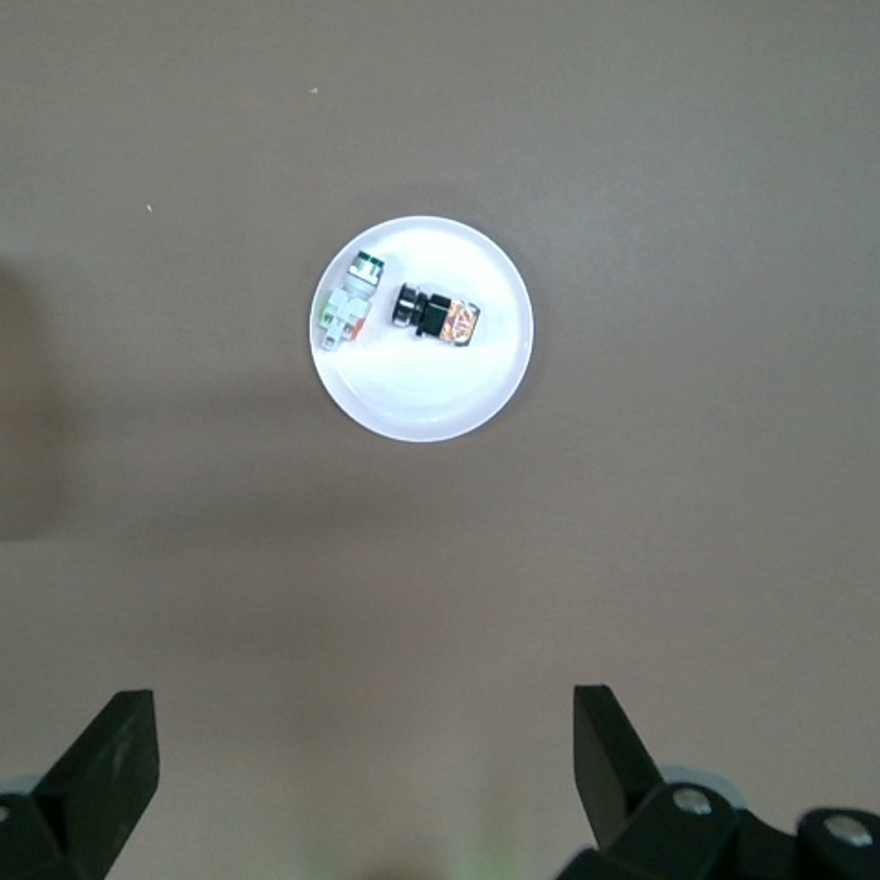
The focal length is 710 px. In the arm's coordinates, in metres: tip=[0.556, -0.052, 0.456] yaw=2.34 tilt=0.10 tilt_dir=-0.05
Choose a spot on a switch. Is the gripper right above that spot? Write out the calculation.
Switch: at (435, 316)
Spot straight below the gripper: (430, 415)
Offset right in the image ≈ 0.005 m
Offset up in the image ≈ 0.084 m
Image right, in the arm's axes = (cos(yaw), sin(yaw)) = (cos(2.34), sin(2.34)) = (-0.696, 0.718)
Image up, in the arm's axes = (-sin(yaw), cos(yaw)) = (-0.718, -0.696)
Move = offset right × image right + offset up × image up = 0.005 × (-0.696, 0.718) + 0.084 × (-0.718, -0.696) = (-0.064, -0.055) m
Target = tip + move = (0.556, -0.052) + (-0.064, -0.055) = (0.492, -0.107) m
Distance to move = √((-0.064)² + (-0.055)²) = 0.084 m
Lined up (within 0.02 m)? 0.084 ≥ 0.02, so no
